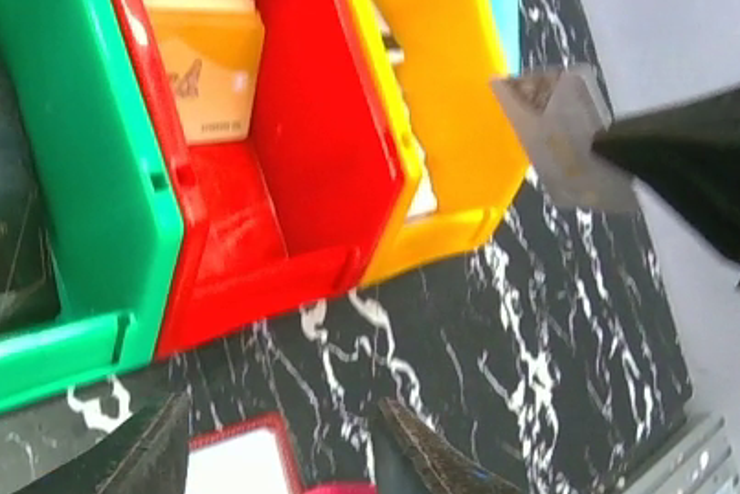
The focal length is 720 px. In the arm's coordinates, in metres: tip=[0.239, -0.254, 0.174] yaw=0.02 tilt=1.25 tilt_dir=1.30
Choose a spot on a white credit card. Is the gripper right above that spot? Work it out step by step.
White credit card: at (555, 107)
Going straight down, the gripper lands at: (2, 462)
Gap right in the picture ≈ 0.175 m
Gap up in the picture ≈ 0.158 m
Picture right, in the arm's axes = (cos(yaw), sin(yaw)) = (cos(0.02), sin(0.02)) = (1.000, 0.020)
Picture up, in the arm's axes = (-sin(yaw), cos(yaw)) = (-0.020, 1.000)
Move = gap right × picture right + gap up × picture up = 0.175 × (1.000, 0.020) + 0.158 × (-0.020, 1.000) = (0.172, 0.162) m
New position = tip + move = (0.239, -0.254) + (0.172, 0.162) = (0.411, -0.092) m
Distance to move = √(0.172² + 0.162²) = 0.236 m
Lined up (within 0.02 m)? 0.236 ≥ 0.02, so no
